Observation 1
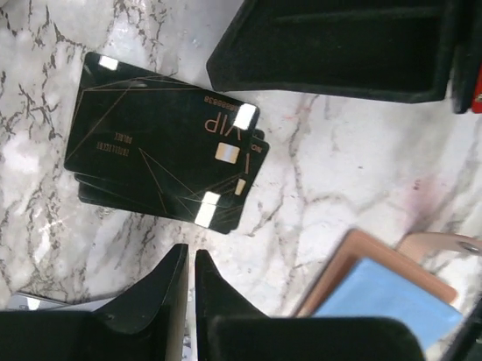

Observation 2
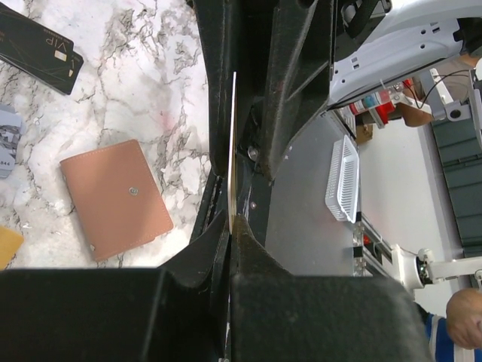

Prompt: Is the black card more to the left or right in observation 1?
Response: left

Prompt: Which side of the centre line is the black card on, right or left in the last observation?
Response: left

